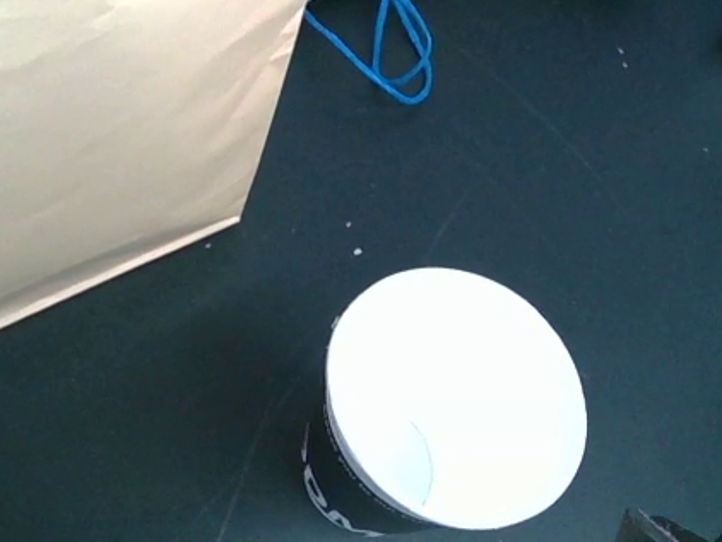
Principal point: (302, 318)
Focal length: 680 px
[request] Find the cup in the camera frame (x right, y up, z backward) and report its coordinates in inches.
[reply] [2.6, -1.3, -11.3]
